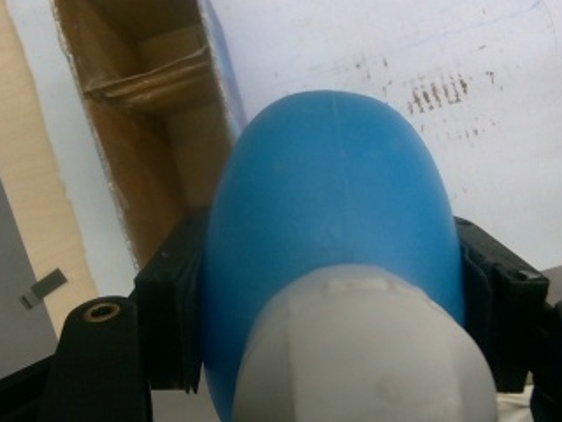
Prompt: Looking at this photo, what's the depth of the spot at pixel x=522, y=322 in inches? Format: JSON
Response: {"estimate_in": 2.9}

Prompt: Looking at this photo, what's the depth of the spot at pixel x=322, y=185 in inches? Format: JSON
Response: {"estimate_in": 3.1}

Prompt: Looking at this photo, what's the depth of the spot at pixel x=545, y=225 in inches? Format: JSON
Response: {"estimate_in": 17.8}

